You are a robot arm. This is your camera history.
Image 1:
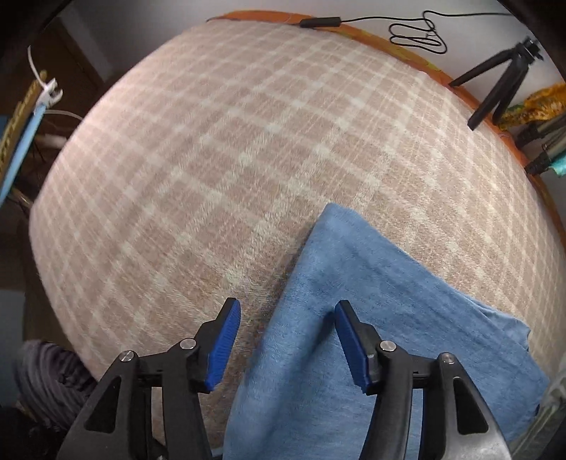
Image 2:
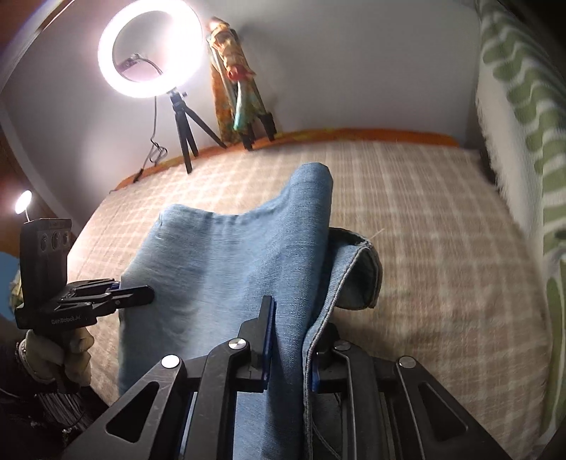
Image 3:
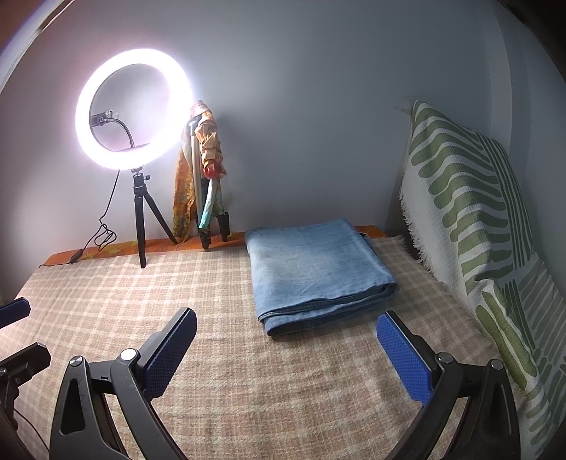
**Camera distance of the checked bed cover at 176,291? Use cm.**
36.2 centimetres, roughly.

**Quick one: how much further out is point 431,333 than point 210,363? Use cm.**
It's 4.3 centimetres deeper.

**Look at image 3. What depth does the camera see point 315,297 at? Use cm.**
I'd estimate 30.7 centimetres.

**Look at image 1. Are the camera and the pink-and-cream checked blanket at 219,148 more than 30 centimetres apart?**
no

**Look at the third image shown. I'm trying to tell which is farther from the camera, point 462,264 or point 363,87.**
Point 363,87 is the farther one.

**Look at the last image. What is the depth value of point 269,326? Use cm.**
Estimated at 28.1 centimetres.

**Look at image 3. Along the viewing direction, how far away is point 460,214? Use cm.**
37.4 centimetres, roughly.

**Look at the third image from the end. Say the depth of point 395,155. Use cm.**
That's 16.4 centimetres.

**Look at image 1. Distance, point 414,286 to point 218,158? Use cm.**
I'd say 18.0 centimetres.

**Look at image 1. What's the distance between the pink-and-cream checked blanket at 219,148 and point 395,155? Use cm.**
Looks like 15.2 centimetres.

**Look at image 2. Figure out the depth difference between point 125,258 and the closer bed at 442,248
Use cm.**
Looks like 12.9 centimetres.

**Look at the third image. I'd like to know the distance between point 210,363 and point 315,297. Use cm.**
approx 17.4 centimetres

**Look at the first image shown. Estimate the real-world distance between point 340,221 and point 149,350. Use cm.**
roughly 17.2 centimetres

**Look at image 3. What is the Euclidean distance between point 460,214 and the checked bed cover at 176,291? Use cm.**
61.5 centimetres

